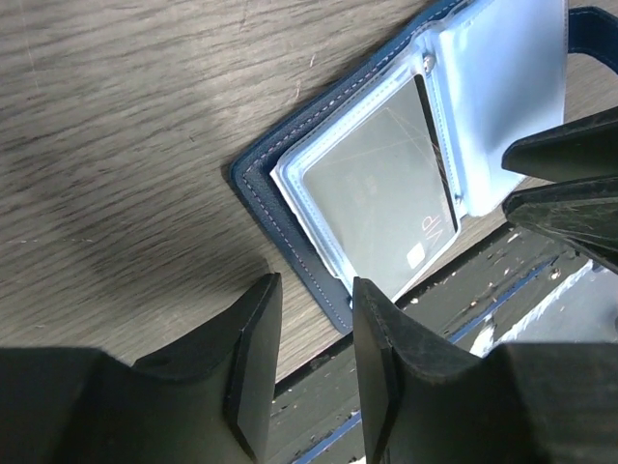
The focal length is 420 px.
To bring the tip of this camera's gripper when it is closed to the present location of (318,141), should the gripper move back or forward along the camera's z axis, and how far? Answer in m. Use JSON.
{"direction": "back", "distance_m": 0.026}

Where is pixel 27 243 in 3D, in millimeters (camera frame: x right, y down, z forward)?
(-66, 3, 100)

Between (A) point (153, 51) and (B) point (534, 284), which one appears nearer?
(A) point (153, 51)

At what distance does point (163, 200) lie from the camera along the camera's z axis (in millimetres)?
115

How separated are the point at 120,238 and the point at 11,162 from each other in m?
0.030

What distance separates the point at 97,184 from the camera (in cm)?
10.3

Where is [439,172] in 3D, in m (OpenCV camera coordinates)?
(0.052, -0.024, 0.164)

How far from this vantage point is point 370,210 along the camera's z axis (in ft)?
0.490

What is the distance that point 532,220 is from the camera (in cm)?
15.1

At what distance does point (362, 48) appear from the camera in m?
0.131

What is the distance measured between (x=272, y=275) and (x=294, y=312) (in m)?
0.029

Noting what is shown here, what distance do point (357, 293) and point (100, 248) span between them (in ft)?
0.236

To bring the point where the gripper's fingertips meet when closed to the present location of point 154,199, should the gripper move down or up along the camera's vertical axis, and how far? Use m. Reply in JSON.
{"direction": "up", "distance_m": 0.027}

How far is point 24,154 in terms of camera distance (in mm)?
92

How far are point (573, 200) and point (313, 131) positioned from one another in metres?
0.091

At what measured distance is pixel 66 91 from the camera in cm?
9.1

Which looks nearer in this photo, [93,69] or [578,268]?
[93,69]

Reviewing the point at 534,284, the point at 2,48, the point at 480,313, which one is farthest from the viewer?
the point at 534,284

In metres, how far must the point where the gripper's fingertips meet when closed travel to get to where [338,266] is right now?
0.012

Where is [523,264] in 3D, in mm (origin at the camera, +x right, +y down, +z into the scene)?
(151, 23, 287)

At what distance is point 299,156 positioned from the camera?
122 mm

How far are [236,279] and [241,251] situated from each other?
0.035ft

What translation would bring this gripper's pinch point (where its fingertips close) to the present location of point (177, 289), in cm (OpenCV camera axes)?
(-4.2, -0.1, -1.9)

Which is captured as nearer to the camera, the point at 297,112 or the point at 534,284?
the point at 297,112

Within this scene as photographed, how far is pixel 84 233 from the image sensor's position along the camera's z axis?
0.106 metres

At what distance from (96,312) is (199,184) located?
4.6cm

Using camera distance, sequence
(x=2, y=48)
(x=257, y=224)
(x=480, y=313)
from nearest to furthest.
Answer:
(x=2, y=48), (x=257, y=224), (x=480, y=313)
